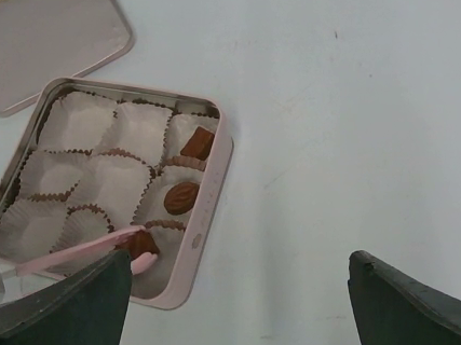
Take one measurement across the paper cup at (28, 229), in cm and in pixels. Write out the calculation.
Physical size ≈ 5.9 cm
Endpoints: (15, 262), (40, 202)
Size in the image = √((40 − 15)² + (262 − 202)²) = 65 px
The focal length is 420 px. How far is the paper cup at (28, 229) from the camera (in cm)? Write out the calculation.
Depth = focal length × physical size ÷ size in the image = 420 × 5.9 ÷ 65 = 38.1 cm
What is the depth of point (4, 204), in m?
0.376
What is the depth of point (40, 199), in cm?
38.0
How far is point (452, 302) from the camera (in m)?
0.096
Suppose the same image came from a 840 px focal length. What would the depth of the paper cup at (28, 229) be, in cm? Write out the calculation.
Depth = focal length × physical size ÷ size in the image = 840 × 5.9 ÷ 65 = 76.2 cm
